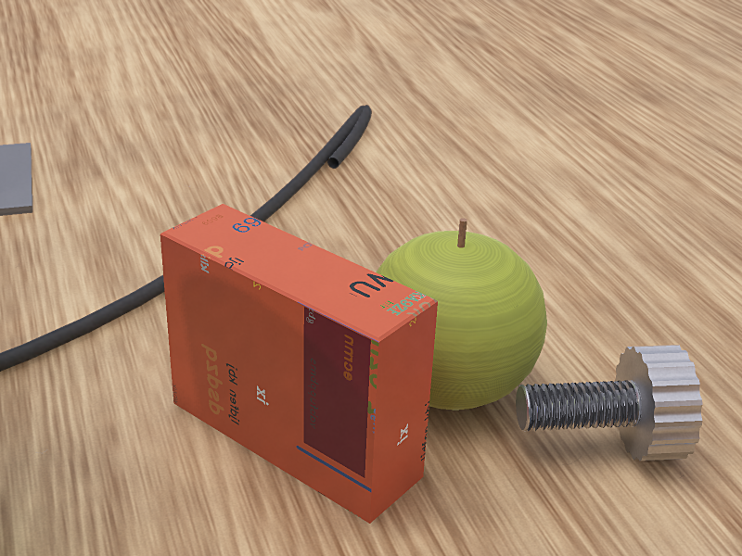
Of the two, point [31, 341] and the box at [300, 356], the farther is point [31, 341].
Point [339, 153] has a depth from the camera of 54.0 cm.
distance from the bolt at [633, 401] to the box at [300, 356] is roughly 11.4 cm
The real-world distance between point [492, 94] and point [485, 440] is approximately 32.1 cm.
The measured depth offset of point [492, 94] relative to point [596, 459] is 27.8 cm.
